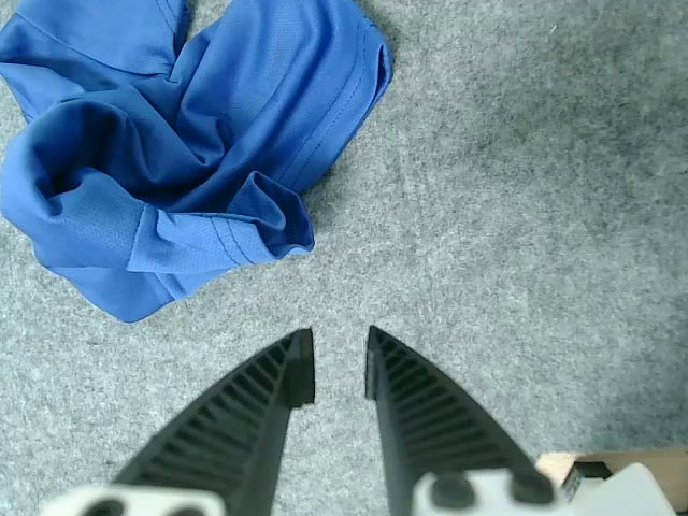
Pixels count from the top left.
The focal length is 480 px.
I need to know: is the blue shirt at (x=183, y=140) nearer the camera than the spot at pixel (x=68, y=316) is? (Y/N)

Y.

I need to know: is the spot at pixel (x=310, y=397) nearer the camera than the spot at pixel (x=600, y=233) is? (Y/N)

Y.

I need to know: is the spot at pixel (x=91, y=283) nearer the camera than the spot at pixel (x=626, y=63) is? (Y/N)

N.

